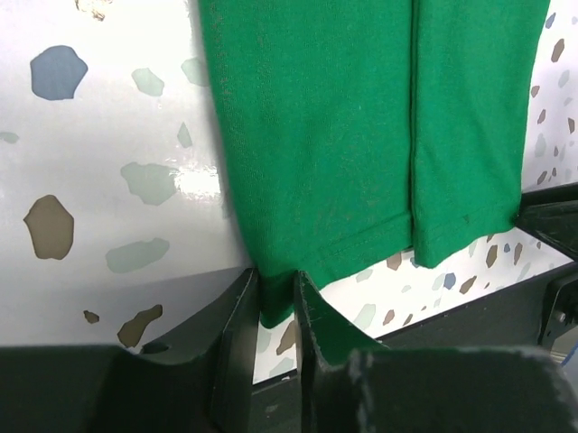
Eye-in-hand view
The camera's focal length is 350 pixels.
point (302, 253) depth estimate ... 16 cm.
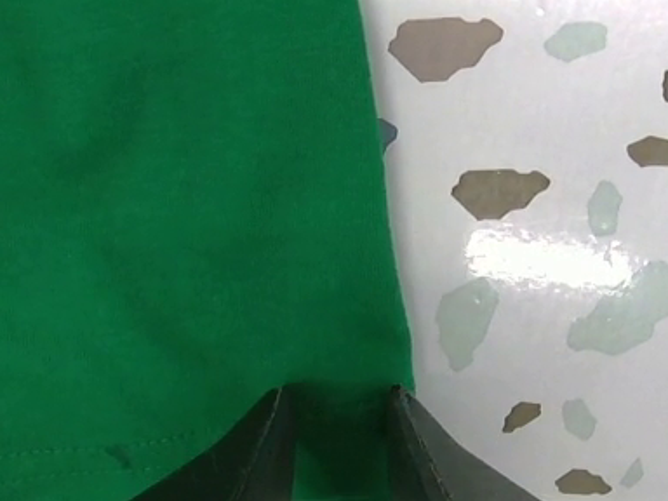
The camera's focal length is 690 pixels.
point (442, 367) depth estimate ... 15 cm.
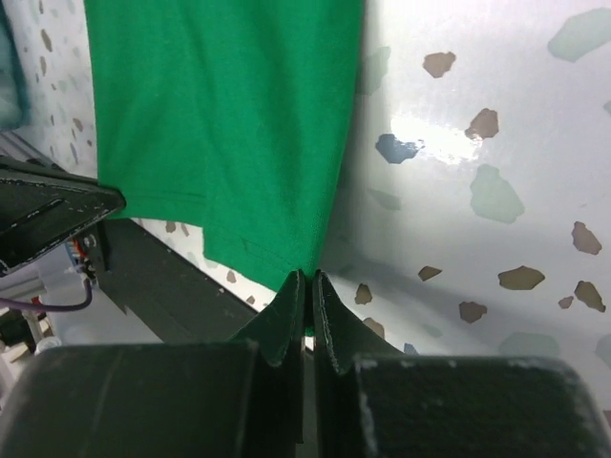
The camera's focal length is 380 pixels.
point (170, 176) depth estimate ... 24 cm.
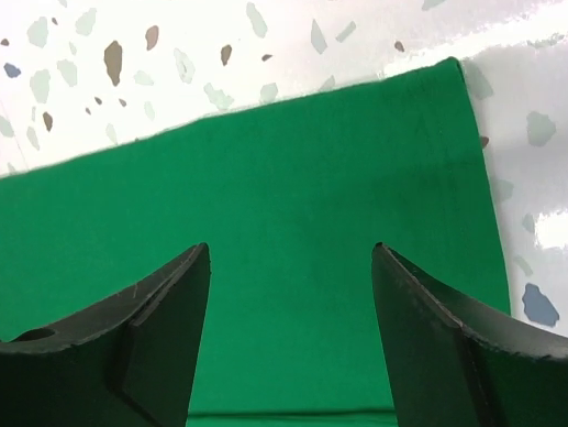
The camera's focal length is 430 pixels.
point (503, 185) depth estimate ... 18 cm.
